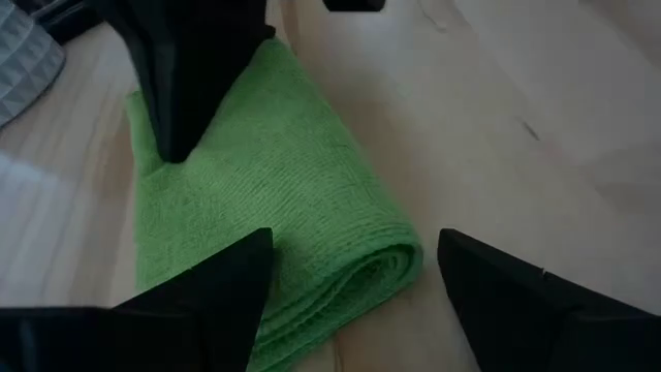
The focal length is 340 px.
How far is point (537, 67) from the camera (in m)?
0.136
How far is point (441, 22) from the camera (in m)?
0.172
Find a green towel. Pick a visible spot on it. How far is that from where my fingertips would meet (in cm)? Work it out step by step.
Where the fingertips would meet: at (364, 247), depth ≈ 11.0 cm
Green towel: at (274, 174), depth ≈ 12.6 cm
Forward = object depth - fingertip depth = 12.6 - 11.0 = 1.6 cm
Right of the fingertips ≈ -3.2 cm
Down from the fingertips ≈ -2.5 cm
Distance = √(forward² + right² + down²) = √(1.6² + (-3.2)² + (-2.5)²) = 4.4 cm
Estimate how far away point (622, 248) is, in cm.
9.5
